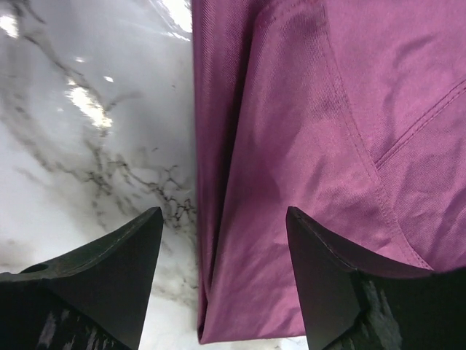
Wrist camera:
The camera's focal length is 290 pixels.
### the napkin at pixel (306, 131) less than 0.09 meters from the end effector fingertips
Yep.

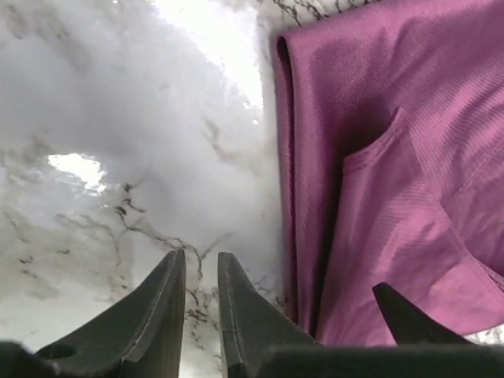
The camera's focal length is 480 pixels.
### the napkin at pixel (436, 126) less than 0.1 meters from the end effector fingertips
Nope.

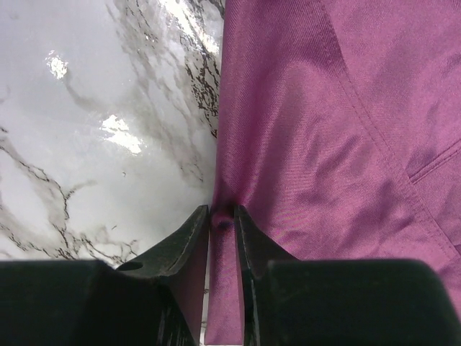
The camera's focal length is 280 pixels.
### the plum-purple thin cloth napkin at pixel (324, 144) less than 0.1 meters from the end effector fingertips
Yep.

